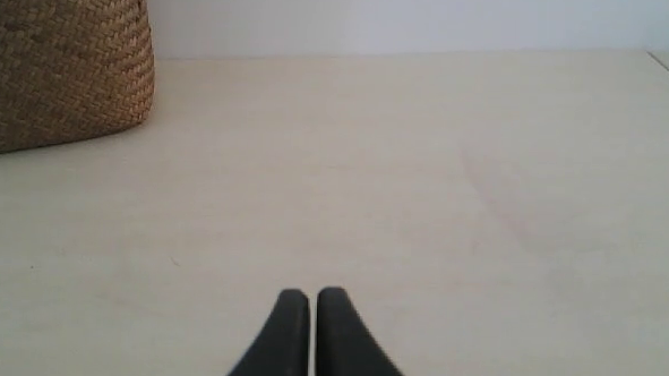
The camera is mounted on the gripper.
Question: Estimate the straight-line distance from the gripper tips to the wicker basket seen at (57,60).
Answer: 42.7 cm

